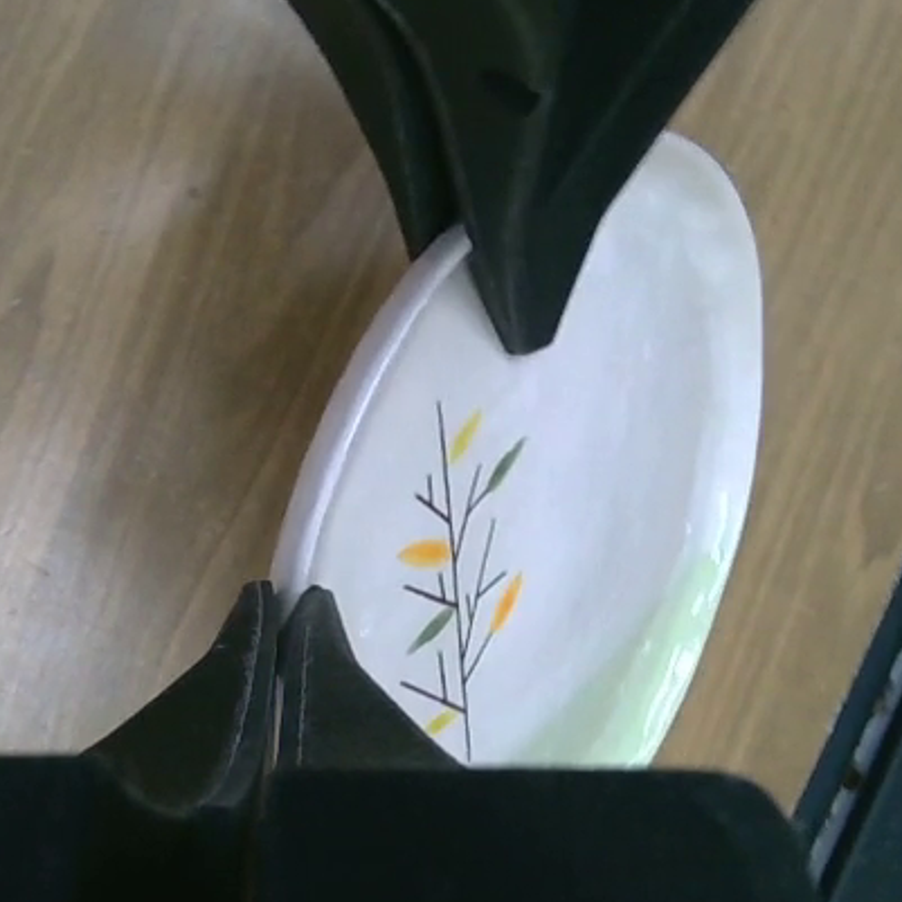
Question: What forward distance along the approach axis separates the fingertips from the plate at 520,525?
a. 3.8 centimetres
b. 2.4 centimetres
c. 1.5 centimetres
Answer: a

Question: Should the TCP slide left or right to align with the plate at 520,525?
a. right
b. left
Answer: a

